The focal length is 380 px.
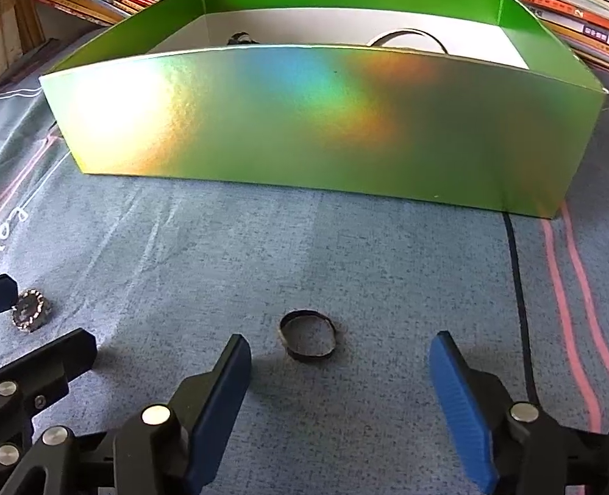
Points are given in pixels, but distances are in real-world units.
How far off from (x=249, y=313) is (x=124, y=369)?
0.056m

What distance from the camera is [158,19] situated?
24.4cm

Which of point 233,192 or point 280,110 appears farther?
point 233,192

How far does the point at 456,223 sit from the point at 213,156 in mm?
120

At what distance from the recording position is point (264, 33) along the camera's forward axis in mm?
309

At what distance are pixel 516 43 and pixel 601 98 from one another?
0.470 feet

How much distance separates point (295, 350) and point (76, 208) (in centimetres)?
16.1

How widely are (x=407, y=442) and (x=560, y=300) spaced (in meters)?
0.089

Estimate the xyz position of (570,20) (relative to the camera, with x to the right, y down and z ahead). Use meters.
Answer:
(0.268, -0.238, 0.262)

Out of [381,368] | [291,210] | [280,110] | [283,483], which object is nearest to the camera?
[283,483]

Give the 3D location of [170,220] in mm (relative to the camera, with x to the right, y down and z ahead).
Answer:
(-67, -13, 180)

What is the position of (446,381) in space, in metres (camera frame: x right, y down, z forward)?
(0.040, 0.039, 0.097)

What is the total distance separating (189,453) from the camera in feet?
0.219

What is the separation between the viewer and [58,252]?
0.175 metres

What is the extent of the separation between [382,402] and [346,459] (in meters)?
0.023

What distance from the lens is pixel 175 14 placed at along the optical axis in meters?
0.262

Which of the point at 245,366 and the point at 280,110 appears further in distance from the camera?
the point at 280,110

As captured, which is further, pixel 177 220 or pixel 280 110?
pixel 177 220

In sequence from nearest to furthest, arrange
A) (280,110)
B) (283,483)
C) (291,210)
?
(283,483) < (280,110) < (291,210)

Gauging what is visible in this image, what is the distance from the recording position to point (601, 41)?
10.26 inches

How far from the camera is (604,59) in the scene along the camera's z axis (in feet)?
0.869

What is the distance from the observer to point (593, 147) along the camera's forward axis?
191mm

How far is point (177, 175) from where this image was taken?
0.195m
